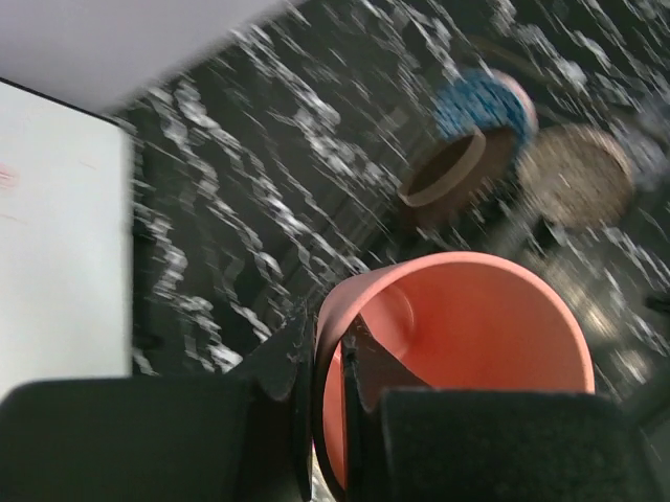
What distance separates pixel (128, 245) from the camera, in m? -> About 0.516 m.
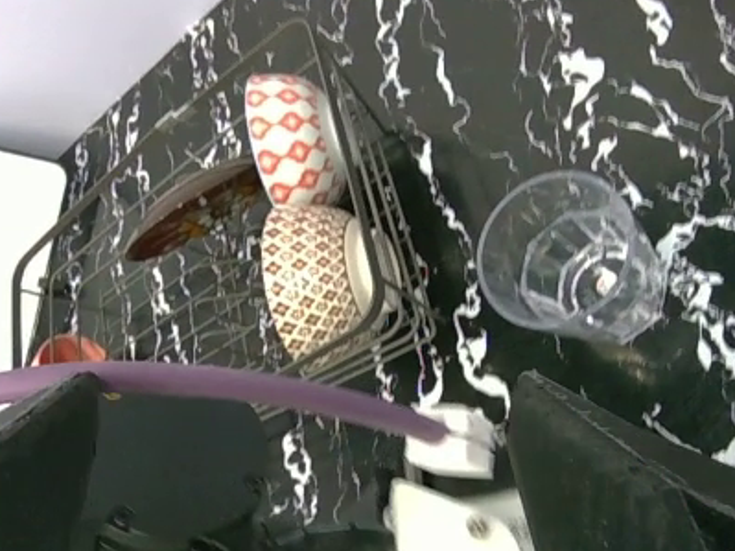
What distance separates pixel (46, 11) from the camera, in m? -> About 0.757 m.
